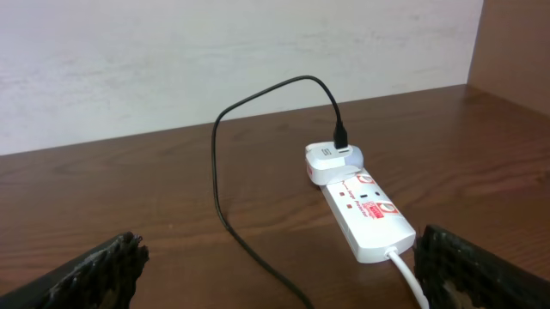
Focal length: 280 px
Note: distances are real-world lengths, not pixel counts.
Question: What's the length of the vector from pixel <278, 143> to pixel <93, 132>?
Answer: about 394 mm

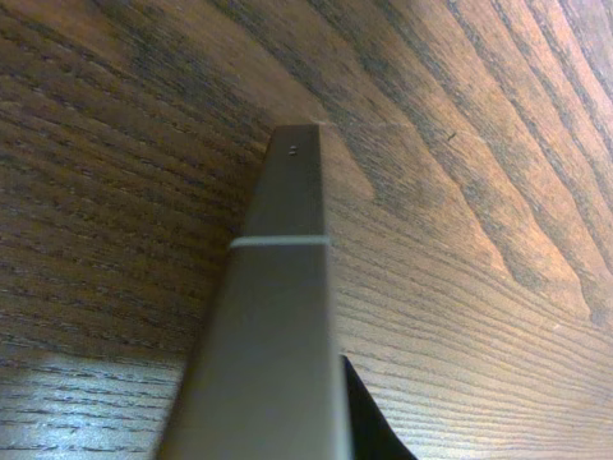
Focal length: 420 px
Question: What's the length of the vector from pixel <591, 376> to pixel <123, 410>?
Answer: about 248 mm

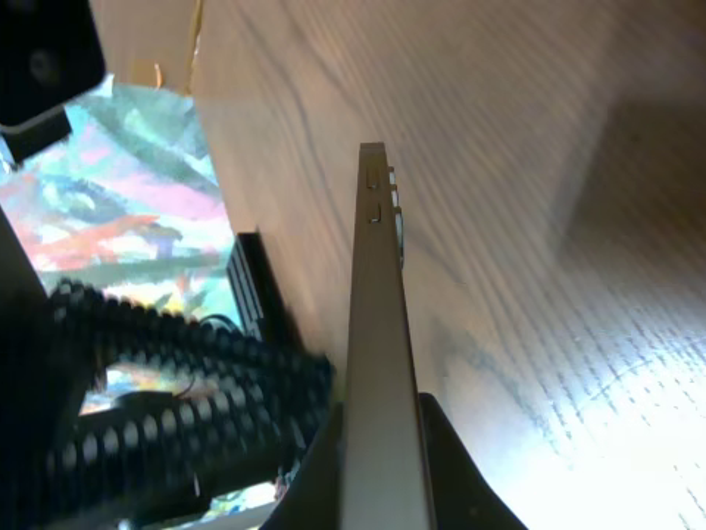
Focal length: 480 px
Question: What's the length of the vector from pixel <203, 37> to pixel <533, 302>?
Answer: about 615 mm

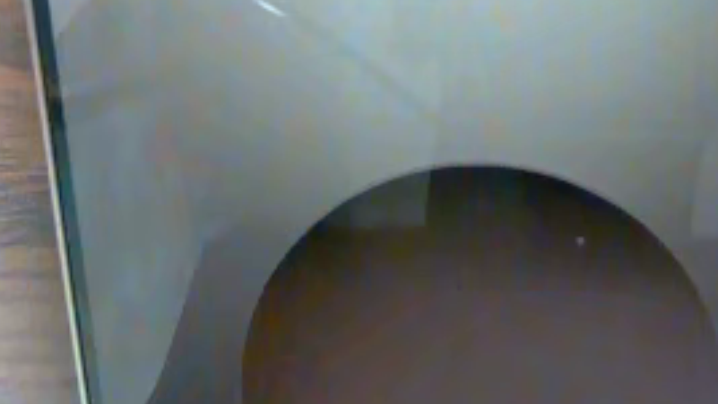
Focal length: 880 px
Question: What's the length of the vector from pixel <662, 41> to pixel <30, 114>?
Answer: about 66 mm

